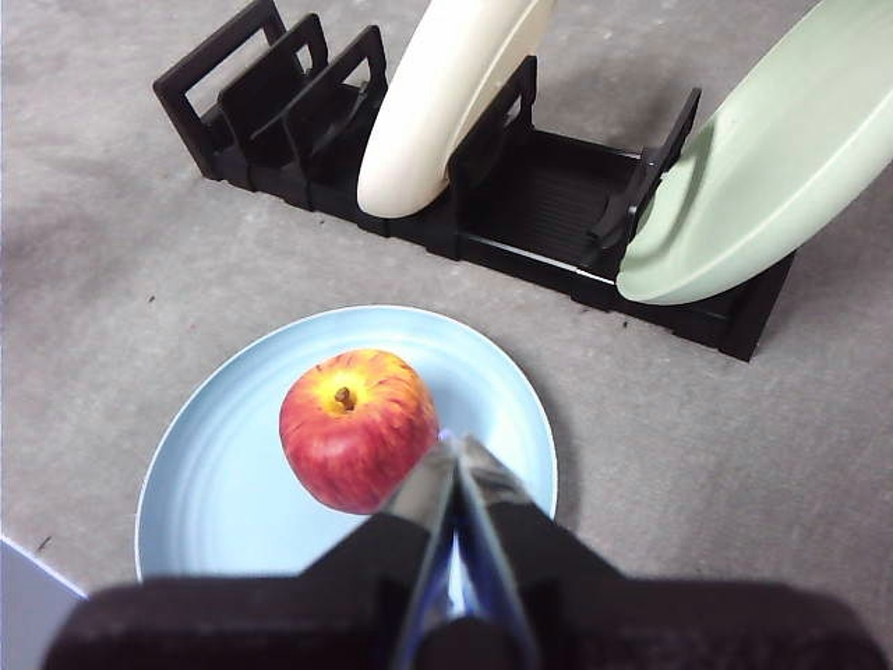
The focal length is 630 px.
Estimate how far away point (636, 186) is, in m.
0.33
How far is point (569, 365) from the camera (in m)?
0.35
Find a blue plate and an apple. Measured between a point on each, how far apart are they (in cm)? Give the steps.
Blue plate: pixel (225, 505), depth ~ 31.9 cm
Apple: pixel (357, 418), depth ~ 25.9 cm
Difference in the image plane ~ 9.2 cm
Depth difference = 31.9 - 25.9 = 6.0 cm
Distance = sqrt(difference in the image plane**2 + depth difference**2) = sqrt(9.2**2 + 6.0**2) = 11.0 cm
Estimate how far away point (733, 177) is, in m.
0.34
